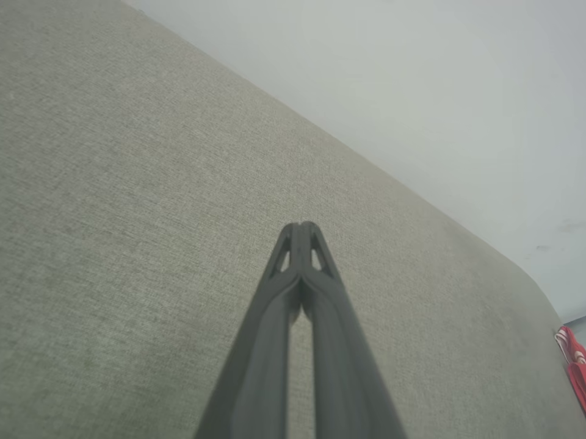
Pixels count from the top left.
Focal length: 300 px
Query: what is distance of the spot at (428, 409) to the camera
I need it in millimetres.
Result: 236 millimetres
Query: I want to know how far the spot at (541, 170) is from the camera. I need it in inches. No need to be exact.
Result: 25 inches
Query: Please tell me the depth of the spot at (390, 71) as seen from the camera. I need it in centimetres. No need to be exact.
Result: 54 centimetres
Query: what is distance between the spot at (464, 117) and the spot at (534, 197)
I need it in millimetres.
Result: 308 millimetres
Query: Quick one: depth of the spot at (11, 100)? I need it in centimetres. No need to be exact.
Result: 20 centimetres
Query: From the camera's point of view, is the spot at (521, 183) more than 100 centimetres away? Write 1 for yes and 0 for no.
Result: 0
